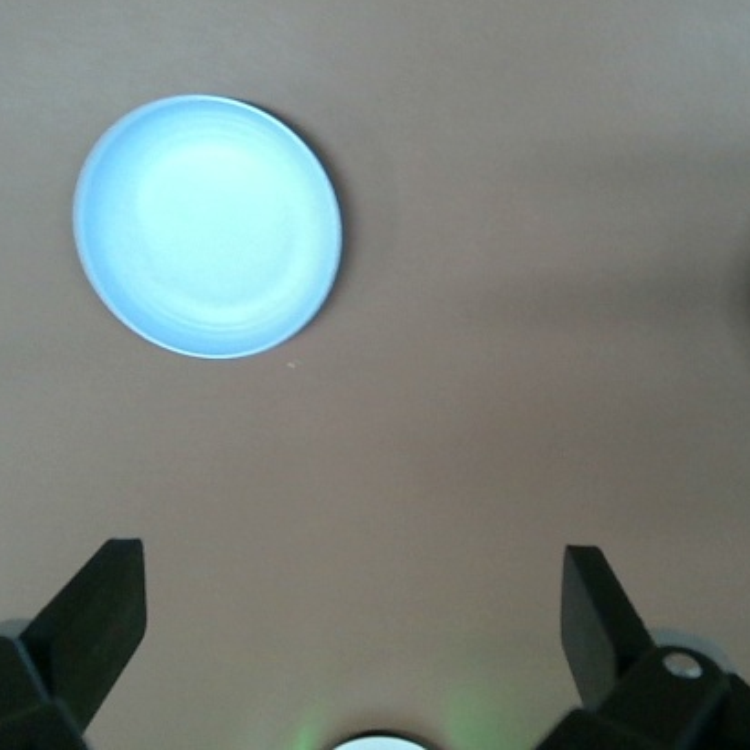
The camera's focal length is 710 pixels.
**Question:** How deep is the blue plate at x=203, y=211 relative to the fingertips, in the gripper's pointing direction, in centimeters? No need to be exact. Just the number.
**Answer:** 39

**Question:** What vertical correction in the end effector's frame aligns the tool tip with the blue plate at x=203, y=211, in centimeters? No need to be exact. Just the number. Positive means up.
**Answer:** 11

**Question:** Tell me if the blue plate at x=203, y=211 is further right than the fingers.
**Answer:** no

